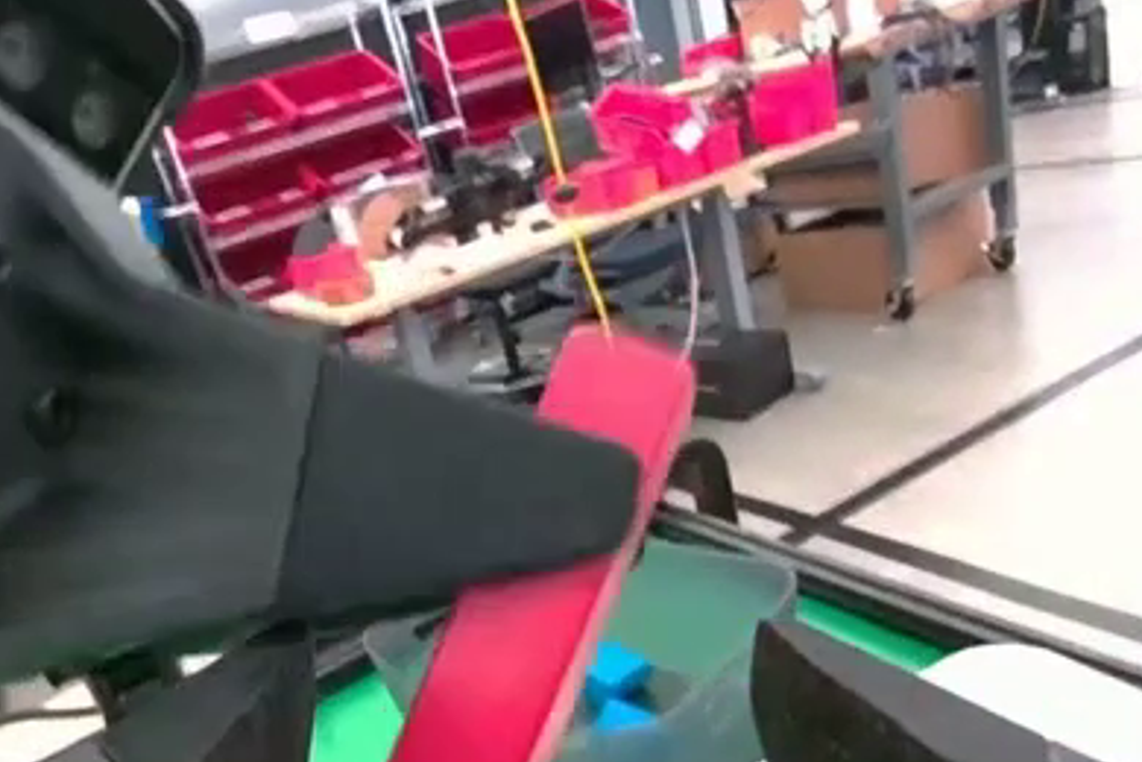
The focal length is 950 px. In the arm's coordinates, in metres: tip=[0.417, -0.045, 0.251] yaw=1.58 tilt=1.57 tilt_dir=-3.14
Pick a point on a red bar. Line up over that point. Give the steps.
Red bar: at (505, 693)
Going straight down, the gripper lands at: (529, 657)
Gap right in the picture ≈ -0.003 m
Gap up in the picture ≈ -0.005 m
Picture right, in the arm's axes = (cos(yaw), sin(yaw)) = (cos(1.58), sin(1.58)) = (-0.009, 1.000)
Picture up, in the arm's axes = (-sin(yaw), cos(yaw)) = (-1.000, -0.009)
Move = gap right × picture right + gap up × picture up = -0.003 × (-0.009, 1.000) + (-0.005) × (-1.000, -0.009) = (0.005, -0.003) m
Goal = tip + move = (0.417, -0.045) + (0.005, -0.003) = (0.422, -0.048) m
Length of the move = √(0.005² + (-0.003)²) = 0.006 m
Lined up before the move (within 0.02 m)? 0.006 < 0.02, so yes
